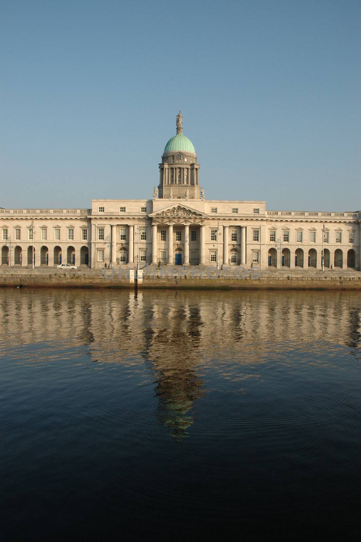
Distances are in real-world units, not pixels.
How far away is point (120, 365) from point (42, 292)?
34967mm

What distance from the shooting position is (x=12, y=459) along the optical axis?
296 inches

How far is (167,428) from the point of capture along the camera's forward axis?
8.80 metres

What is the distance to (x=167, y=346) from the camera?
17234mm

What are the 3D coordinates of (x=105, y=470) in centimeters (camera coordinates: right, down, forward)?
(-131, 347, 715)

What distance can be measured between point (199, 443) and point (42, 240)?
73561 millimetres

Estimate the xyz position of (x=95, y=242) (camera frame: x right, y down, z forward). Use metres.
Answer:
(-15.14, -5.03, 73.12)

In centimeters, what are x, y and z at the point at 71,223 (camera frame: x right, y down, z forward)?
(-2009, -875, 7569)

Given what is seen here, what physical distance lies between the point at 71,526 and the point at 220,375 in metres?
7.58

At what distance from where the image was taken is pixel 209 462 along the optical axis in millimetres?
7387

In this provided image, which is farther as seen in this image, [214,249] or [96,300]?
[214,249]

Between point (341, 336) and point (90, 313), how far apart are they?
16.1m

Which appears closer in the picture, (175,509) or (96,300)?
(175,509)

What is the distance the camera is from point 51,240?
7619 cm

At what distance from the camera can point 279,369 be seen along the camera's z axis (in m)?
13.7

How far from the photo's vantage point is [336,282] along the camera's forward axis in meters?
54.8

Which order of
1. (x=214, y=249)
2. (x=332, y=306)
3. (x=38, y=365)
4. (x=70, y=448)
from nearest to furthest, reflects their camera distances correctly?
(x=70, y=448), (x=38, y=365), (x=332, y=306), (x=214, y=249)

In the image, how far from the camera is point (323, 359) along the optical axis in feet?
49.9

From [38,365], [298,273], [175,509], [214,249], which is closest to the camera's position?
[175,509]

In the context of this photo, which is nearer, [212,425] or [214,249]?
[212,425]

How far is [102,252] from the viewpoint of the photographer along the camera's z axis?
73.8 m

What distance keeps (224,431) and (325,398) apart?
362 cm

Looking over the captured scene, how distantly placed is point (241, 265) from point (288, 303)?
115ft
